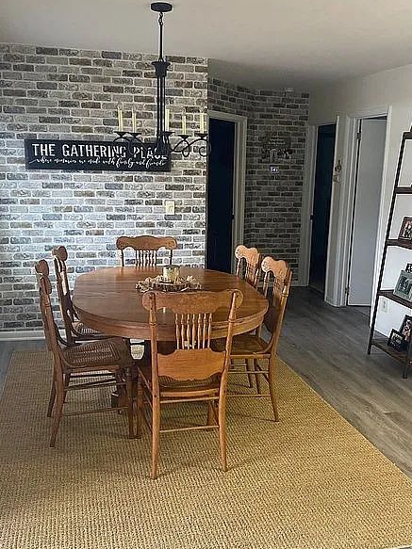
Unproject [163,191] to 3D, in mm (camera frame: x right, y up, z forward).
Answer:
(-369, 721, 5043)

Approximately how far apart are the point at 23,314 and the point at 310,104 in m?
4.23

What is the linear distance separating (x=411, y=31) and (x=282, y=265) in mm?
1765

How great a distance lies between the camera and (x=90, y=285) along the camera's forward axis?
362cm

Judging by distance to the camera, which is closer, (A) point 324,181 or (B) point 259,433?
(B) point 259,433

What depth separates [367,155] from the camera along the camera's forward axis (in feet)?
20.0

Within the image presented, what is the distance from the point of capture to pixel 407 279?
4.56 m

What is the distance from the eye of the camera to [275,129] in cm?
698

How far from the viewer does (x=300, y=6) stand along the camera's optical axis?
10.4 ft

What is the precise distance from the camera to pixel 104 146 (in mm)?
4843

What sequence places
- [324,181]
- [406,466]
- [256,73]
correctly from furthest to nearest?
[324,181] → [256,73] → [406,466]

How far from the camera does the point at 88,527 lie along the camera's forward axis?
245cm

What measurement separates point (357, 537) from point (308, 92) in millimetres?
5639

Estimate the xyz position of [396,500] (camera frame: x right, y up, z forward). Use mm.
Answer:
(892, -1059, 2718)

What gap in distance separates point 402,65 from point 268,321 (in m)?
2.83

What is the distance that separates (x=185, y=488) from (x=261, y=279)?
8.35 ft

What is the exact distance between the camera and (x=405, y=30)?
3720mm

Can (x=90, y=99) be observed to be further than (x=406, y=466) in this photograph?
Yes

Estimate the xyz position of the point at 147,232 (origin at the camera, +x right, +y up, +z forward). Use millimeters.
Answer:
(-512, 371, 5081)

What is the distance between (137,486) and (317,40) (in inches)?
125

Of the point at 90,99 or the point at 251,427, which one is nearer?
the point at 251,427

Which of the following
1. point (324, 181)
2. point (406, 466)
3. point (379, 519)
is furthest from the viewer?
point (324, 181)

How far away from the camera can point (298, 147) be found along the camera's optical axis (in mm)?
7130
